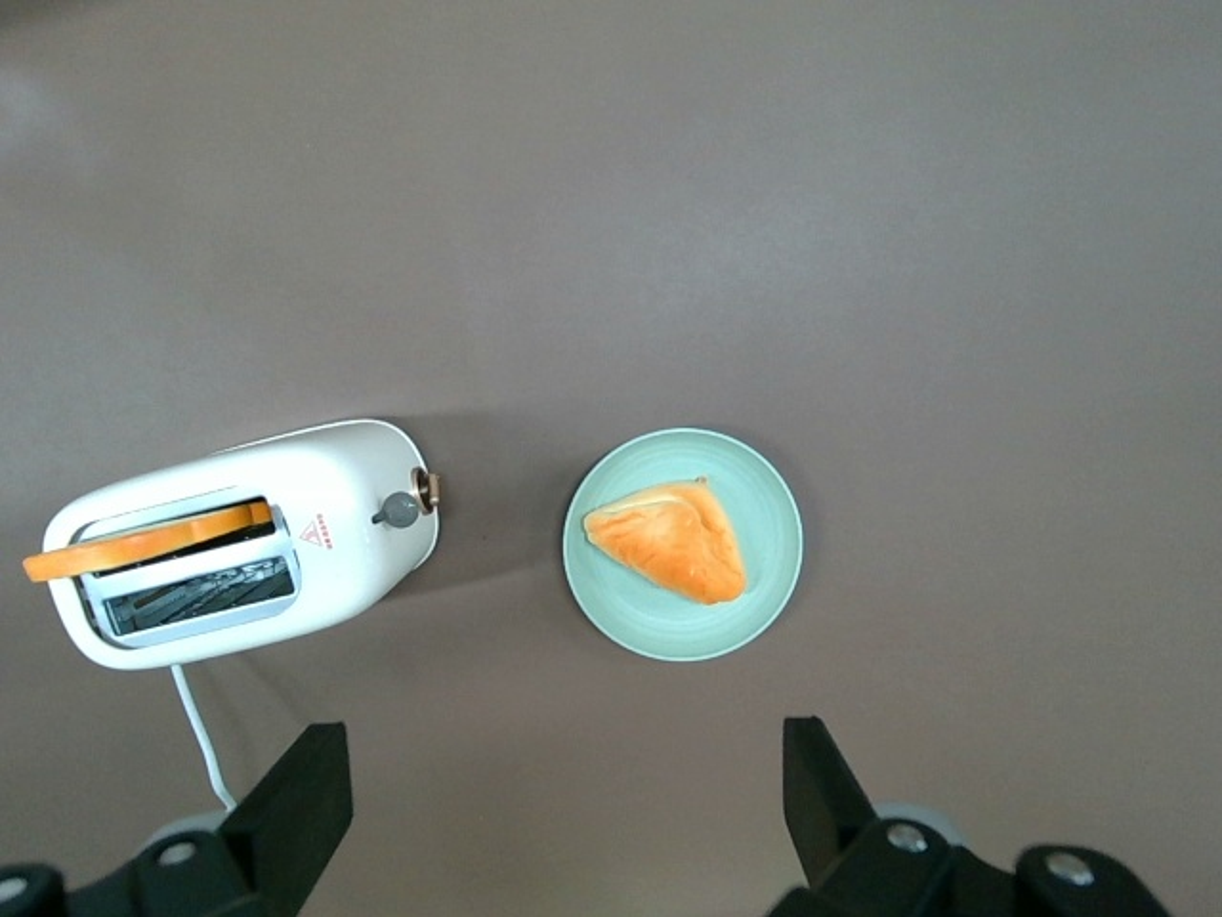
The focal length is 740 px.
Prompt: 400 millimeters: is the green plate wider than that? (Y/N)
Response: N

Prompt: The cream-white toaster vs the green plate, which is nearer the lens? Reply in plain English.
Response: That would be the cream-white toaster.

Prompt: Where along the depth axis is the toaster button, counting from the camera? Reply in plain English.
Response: Around 486 millimeters.

